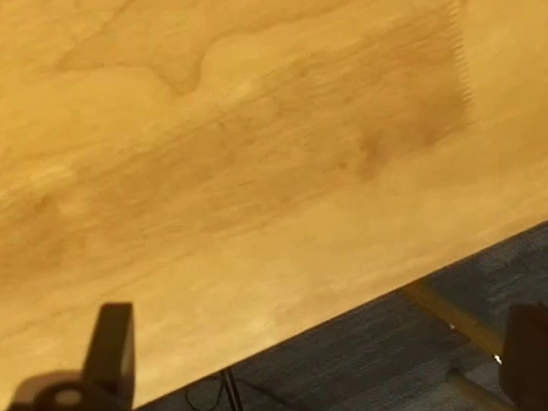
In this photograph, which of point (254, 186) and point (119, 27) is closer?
point (119, 27)

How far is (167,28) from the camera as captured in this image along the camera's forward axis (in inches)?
12.34

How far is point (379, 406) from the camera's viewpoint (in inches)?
60.47

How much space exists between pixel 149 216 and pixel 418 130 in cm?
14.6

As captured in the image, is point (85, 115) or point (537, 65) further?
point (537, 65)

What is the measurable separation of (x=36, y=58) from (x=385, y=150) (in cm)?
18.0

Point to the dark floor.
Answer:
[376,371]

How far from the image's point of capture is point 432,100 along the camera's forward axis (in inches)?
14.42

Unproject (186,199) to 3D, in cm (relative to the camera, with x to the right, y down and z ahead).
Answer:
(-4.4, -0.3, 34.5)

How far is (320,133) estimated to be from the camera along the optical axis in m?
0.35

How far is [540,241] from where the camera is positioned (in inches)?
60.69

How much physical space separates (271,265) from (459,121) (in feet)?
0.40

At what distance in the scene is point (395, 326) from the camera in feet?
4.84

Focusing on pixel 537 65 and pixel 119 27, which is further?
pixel 537 65

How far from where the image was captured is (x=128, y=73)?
0.32 meters

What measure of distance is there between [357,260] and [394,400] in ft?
4.08

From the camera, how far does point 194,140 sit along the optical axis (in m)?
0.34

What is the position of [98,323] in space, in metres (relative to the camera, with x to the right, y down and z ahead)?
(-0.036, 0.024, 0.136)
